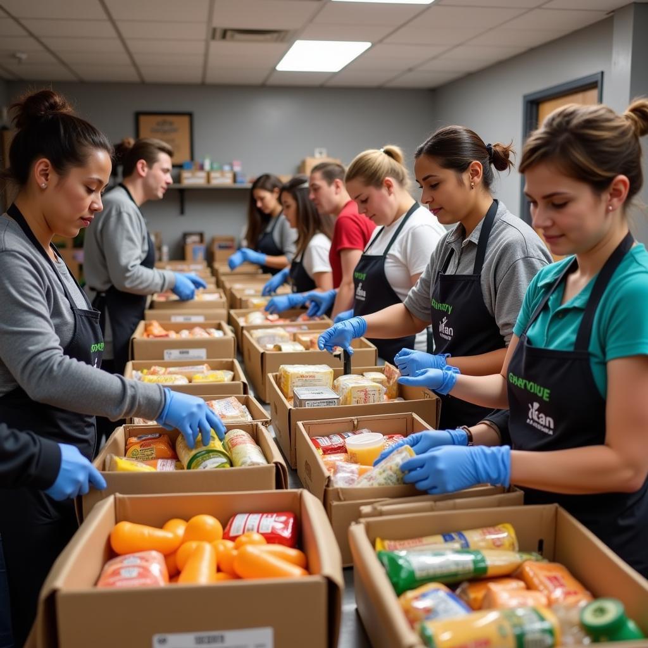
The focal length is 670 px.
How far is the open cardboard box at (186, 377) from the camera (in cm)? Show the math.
Edge pixels: (127, 376), (244, 374)
Real size: about 36.9 cm
Size in pixels = sqrt((244 - 127)^2 + (376 - 374)^2) = 117 px
Distance from the camera = focal length * real size / size in pixels = 670 * 36.9 / 117 = 211.3 cm
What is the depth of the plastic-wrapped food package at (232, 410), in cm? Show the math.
Edge pixels: (207, 402), (251, 421)
Real size: about 13.7 cm
Size in pixels = sqrt((251 - 207)^2 + (421 - 402)^2) = 48 px
Distance from the camera = focal length * real size / size in pixels = 670 * 13.7 / 48 = 191.2 cm
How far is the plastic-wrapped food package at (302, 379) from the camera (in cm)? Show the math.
Edge pixels: (279, 382), (333, 380)
Real size: about 17.1 cm
Size in pixels = sqrt((333 - 279)^2 + (382 - 380)^2) = 54 px
Distance from the camera = focal length * real size / size in pixels = 670 * 17.1 / 54 = 212.2 cm
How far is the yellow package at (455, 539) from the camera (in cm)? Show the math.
Edge pixels: (376, 538), (517, 537)
Real size: about 24.4 cm
Size in pixels = sqrt((517 - 376)^2 + (538 - 537)^2) = 141 px
Distance from the camera = focal length * real size / size in pixels = 670 * 24.4 / 141 = 115.9 cm
